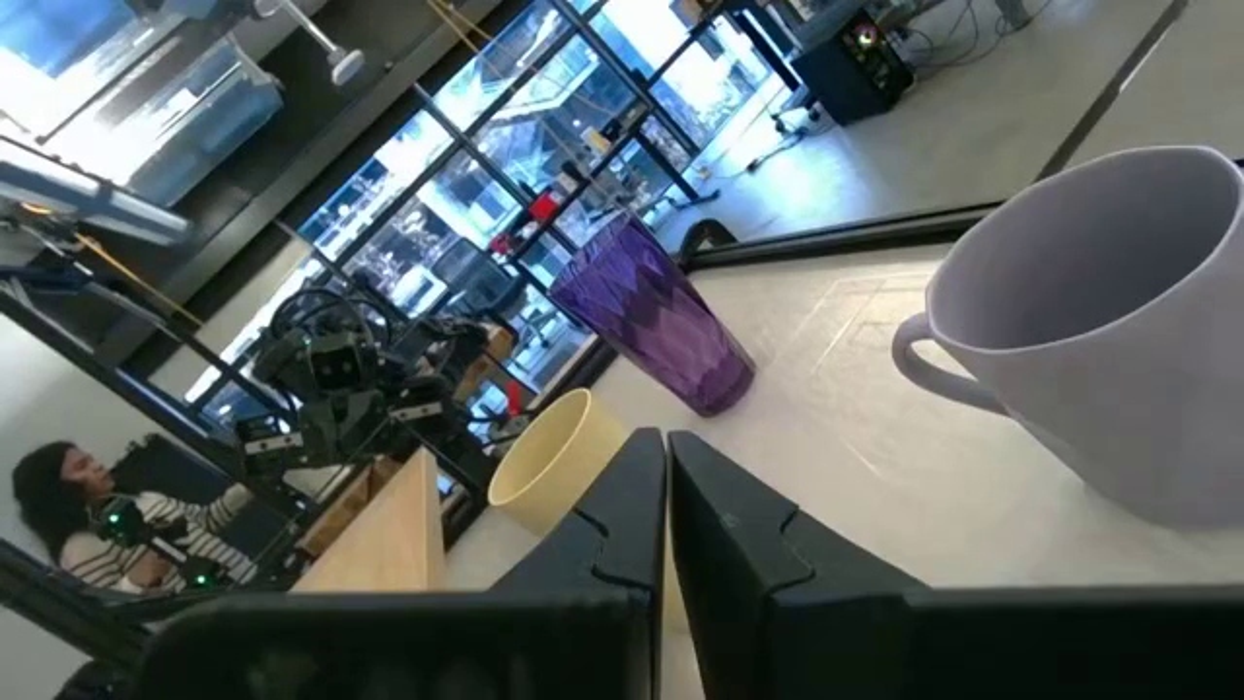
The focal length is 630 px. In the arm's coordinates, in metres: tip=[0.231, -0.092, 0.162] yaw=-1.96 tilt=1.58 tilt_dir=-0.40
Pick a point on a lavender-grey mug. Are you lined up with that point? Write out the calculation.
Lavender-grey mug: pixel (1108, 331)
Spot straight below the gripper: below the image
Gap right in the image ~ 0.087 m
Gap up in the image ~ 0.054 m
Image right, in the arm's axes = (cos(yaw), sin(yaw)) = (cos(-1.96), sin(-1.96)) = (-0.379, -0.925)
Image up, in the arm's axes = (-sin(yaw), cos(yaw)) = (0.925, -0.379)
Move = gap right * image right + gap up * image up = 0.087 * (-0.379, -0.925) + 0.054 * (0.925, -0.379) = (0.017, -0.101) m
New position = tip + move = (0.231, -0.092) + (0.017, -0.101) = (0.248, -0.193) m
Distance to move = sqrt(0.017**2 + (-0.101)**2) = 0.102 m
Lined up (within 0.02 m)? 0.102 >= 0.02, so no
